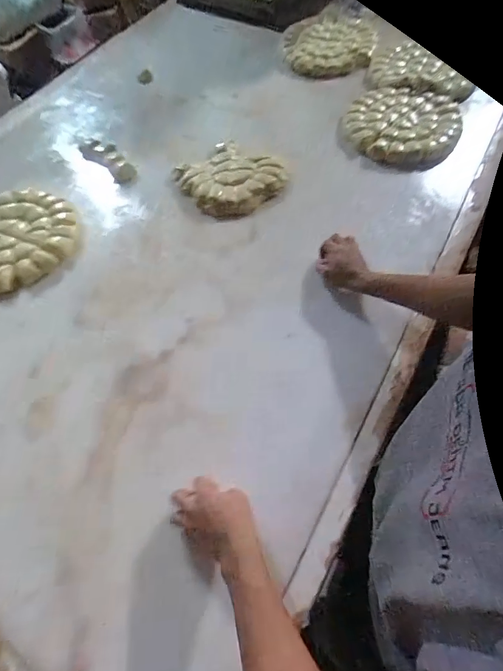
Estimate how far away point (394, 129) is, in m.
0.91
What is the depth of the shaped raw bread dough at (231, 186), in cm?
86.0
